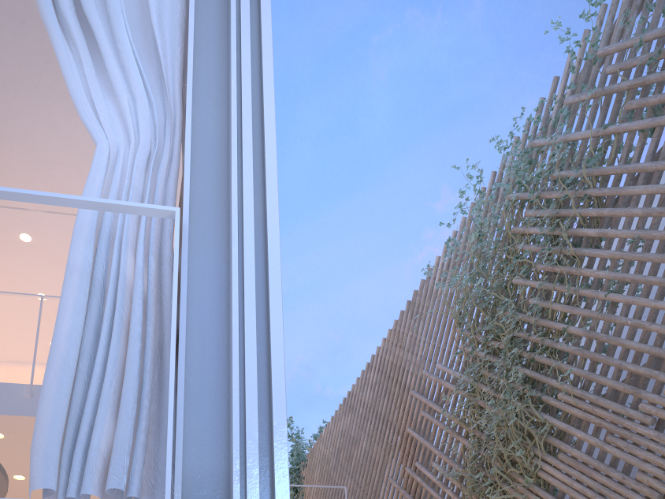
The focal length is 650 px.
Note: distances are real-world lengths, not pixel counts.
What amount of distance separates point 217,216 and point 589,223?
2.33 meters

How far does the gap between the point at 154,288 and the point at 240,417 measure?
350mm

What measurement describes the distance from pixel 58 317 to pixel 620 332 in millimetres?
2365

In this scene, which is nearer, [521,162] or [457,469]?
[457,469]

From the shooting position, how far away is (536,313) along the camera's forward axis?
334 centimetres

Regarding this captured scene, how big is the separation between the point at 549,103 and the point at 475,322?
1.07m

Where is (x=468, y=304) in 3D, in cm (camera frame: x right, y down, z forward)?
(78, 30, 392)

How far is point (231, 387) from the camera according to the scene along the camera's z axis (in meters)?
0.98

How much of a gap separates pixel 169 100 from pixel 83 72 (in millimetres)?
176

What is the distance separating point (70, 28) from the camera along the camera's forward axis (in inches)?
61.9

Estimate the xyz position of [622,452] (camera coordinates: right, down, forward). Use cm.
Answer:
(113, 73, 246)

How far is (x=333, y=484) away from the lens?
18.5ft

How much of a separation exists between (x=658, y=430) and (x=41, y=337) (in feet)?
11.8

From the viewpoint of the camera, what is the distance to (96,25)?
5.18 feet

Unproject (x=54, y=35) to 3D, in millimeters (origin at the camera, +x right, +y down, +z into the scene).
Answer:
(-556, -393, 1550)

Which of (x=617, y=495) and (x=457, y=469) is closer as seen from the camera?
(x=617, y=495)

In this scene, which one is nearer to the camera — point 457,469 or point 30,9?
point 30,9

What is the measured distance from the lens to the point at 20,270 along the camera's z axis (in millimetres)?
3836

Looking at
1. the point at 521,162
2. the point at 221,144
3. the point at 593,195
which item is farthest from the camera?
the point at 521,162

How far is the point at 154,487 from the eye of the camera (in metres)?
0.96

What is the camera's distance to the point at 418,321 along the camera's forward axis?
15.4 ft

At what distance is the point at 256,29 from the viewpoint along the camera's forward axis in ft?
5.12

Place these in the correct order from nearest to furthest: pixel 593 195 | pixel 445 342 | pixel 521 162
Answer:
pixel 593 195 < pixel 521 162 < pixel 445 342
